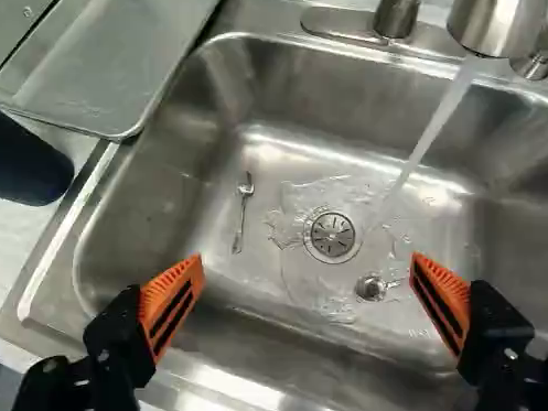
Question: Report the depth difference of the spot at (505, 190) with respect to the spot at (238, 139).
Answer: -0.162 m

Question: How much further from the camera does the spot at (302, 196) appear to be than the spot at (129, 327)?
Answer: 0.402 m

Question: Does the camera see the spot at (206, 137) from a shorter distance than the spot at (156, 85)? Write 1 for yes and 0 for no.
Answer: 0

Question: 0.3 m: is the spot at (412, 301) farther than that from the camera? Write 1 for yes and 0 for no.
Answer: 1

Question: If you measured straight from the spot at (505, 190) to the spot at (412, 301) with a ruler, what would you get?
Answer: 0.239 m

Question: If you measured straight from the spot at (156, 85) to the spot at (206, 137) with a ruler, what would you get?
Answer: 0.108 m

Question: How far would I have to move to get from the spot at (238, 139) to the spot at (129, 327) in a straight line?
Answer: 0.456 m

